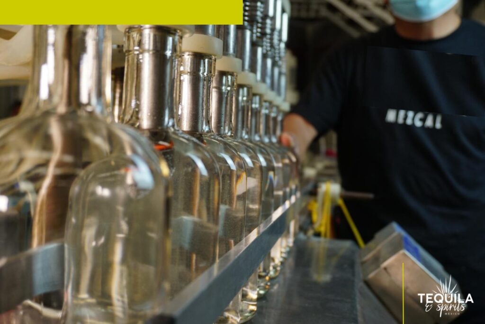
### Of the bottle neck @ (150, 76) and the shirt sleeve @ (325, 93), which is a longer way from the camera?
the shirt sleeve

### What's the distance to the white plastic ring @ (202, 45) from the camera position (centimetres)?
67.3 centimetres

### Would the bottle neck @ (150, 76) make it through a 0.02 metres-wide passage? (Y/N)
N

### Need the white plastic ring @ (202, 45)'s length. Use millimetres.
35 millimetres

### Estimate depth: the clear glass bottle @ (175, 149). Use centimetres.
59.8 centimetres

